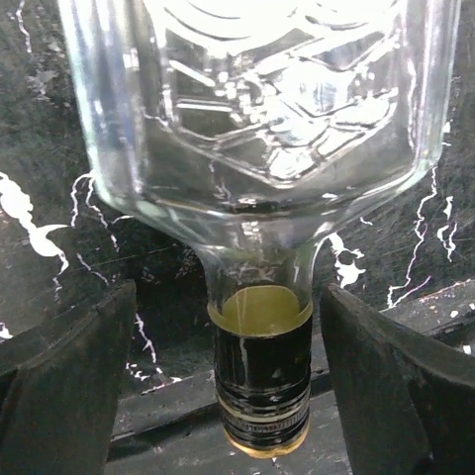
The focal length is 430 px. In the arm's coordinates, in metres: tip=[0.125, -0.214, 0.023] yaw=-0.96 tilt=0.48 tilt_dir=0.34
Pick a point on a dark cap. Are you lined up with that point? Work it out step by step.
Dark cap: pixel (261, 395)
Where the gripper would land: (225, 292)
Gap right in the image ≈ 0.007 m
Gap up in the image ≈ -0.017 m
Image right, in the arm's axes = (cos(yaw), sin(yaw)) = (cos(-0.96), sin(-0.96)) = (0.574, -0.819)
Image up, in the arm's axes = (-sin(yaw), cos(yaw)) = (0.819, 0.574)
Move = gap right · image right + gap up · image up = 0.007 · (0.574, -0.819) + (-0.017) · (0.819, 0.574) = (-0.010, -0.015) m
Goal = tip + move = (0.125, -0.214) + (-0.010, -0.015) = (0.115, -0.229) m
Distance to move = √((-0.010)² + (-0.015)²) = 0.018 m
Lined up (within 0.02 m)? 0.018 < 0.02, so yes
